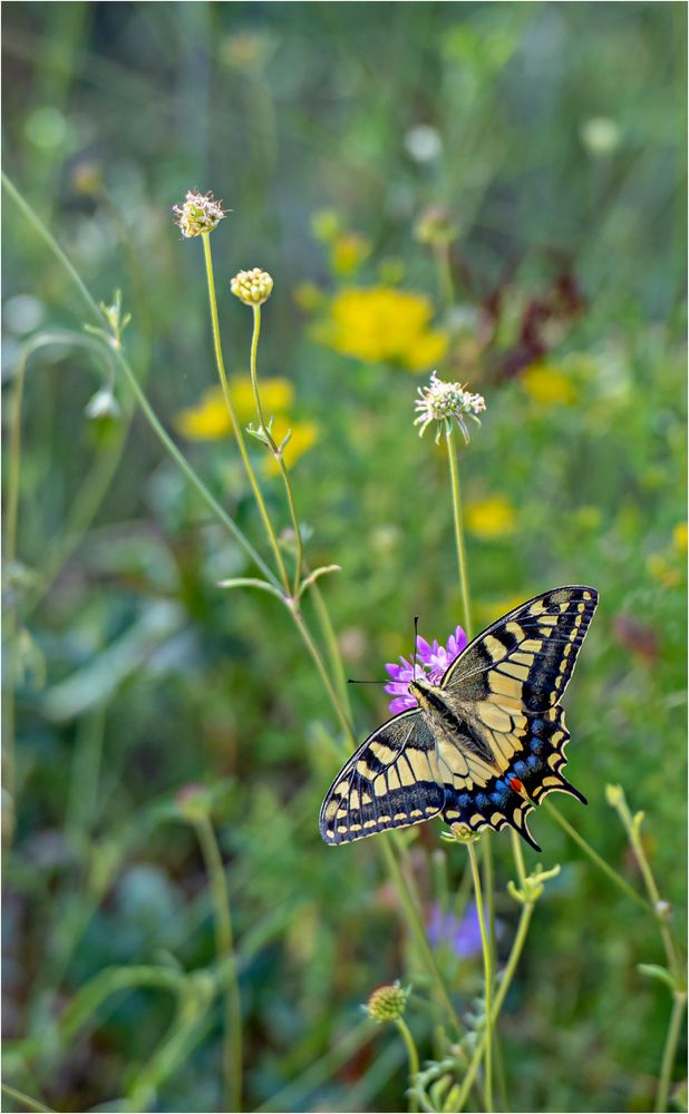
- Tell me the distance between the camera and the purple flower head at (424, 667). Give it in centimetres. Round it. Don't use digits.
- thirty-six centimetres
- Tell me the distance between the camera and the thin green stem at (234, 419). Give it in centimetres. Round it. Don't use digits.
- thirty-two centimetres
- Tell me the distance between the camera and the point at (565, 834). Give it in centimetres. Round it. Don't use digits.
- forty-seven centimetres
